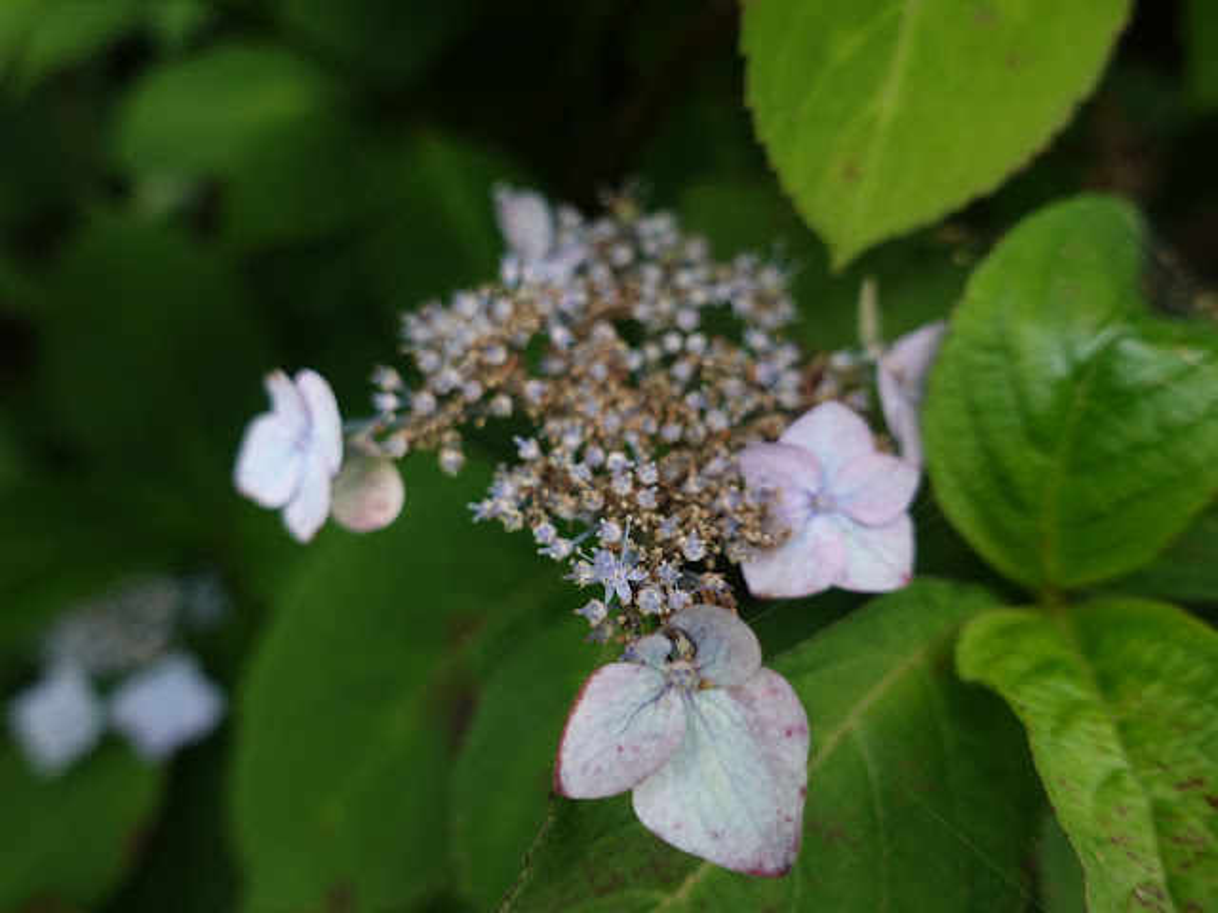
width of the lacecap hydrangea flower head at (636, 495) in scene ... 85 mm.
gripper opening for the unopened bud cluster at (613, 404) ... 49 mm.
true width of the pale pink sterile floret at (695, 744) ... 27 mm.
far object the tiny white floret at (294, 451) vs the lacecap hydrangea flower head at (636, 495) ... The tiny white floret.
